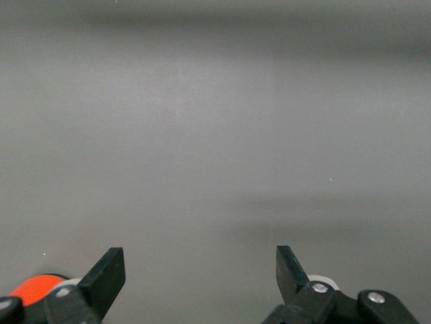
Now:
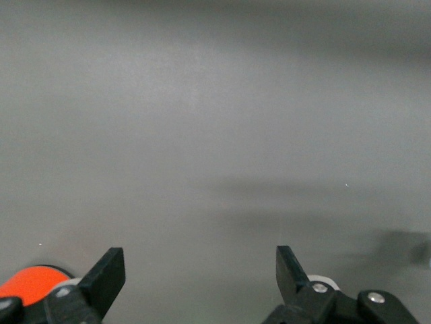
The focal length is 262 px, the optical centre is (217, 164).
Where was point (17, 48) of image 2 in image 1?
[18, 74]
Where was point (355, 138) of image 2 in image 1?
[334, 134]
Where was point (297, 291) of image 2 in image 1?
on the gripper
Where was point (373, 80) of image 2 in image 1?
[346, 78]
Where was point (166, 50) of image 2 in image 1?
[151, 65]
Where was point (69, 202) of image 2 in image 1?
[69, 211]
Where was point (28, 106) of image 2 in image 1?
[29, 124]
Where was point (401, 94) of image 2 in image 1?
[374, 89]
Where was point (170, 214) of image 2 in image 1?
[164, 218]
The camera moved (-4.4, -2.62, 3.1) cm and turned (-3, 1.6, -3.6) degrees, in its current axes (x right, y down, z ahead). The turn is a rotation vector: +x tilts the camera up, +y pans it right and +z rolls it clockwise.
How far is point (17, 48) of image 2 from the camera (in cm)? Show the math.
Same point in image 1: (18, 74)
Lens distortion: small
Without the rotation = (18, 74) rotated by (3, -1.6, 3.6) degrees = (9, 43)
Parallax in x = 9 - 17 = -8 px, too small to triangulate
Depth by eye ≈ 53.5 cm
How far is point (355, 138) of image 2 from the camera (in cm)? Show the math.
Same point in image 1: (334, 134)
Lens distortion: small
Without the rotation = (334, 134) rotated by (3, -1.6, 3.6) degrees = (328, 128)
Parallax in x = 328 - 355 = -27 px
Pixels from centre = 328 - 217 = 111 px
Depth = (focal length * move right - pixels from centre * move ahead) / parallax = (262 * (-4.4) - 111 * 3.1) / (-27) = (-1152.8 - 344.1) / (-27) = -1496.9 / (-27) = 55.4 cm
